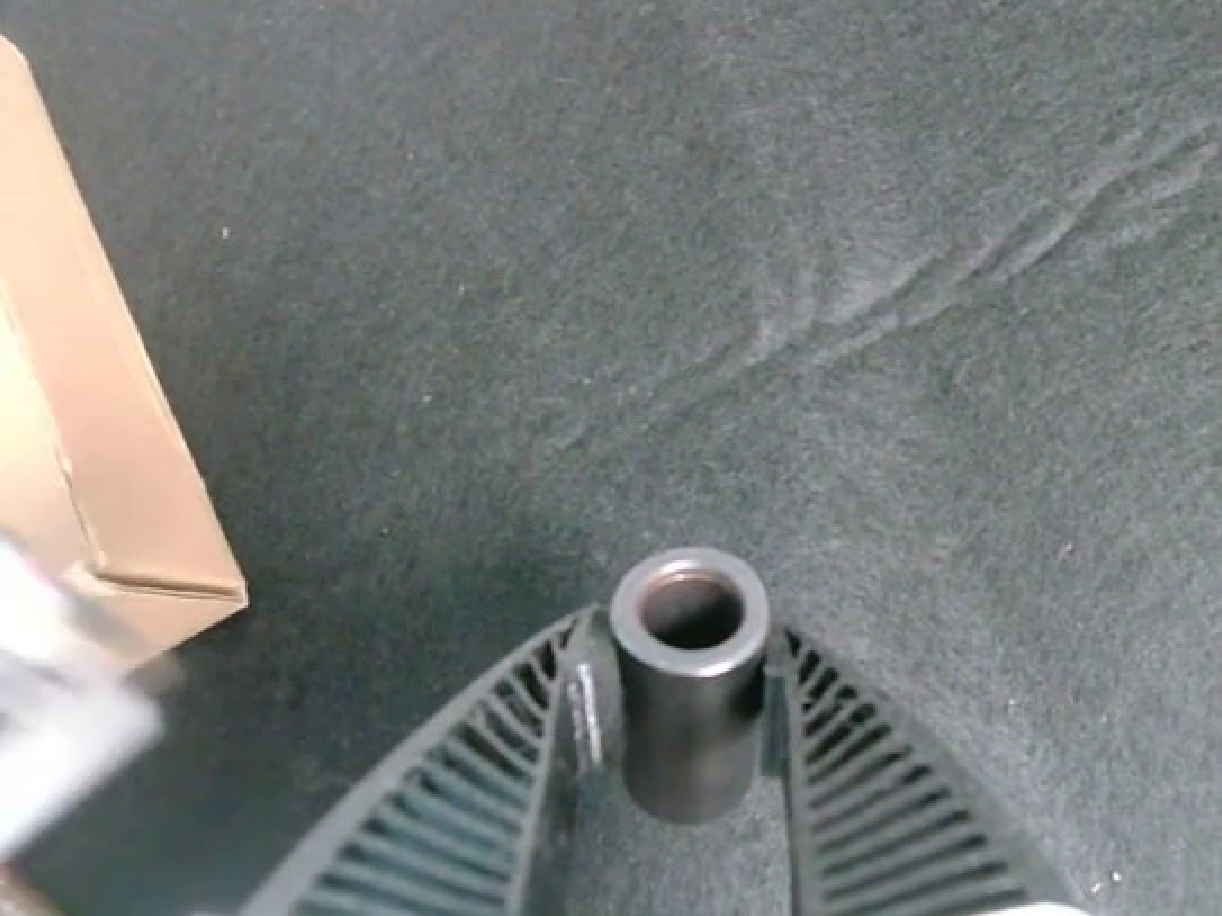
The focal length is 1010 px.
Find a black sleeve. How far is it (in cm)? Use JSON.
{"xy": [687, 680], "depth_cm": 11.8}
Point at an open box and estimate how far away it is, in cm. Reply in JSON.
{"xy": [91, 401], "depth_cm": 18.8}
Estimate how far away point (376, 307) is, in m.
0.21
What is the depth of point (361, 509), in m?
0.20
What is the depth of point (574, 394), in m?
0.20
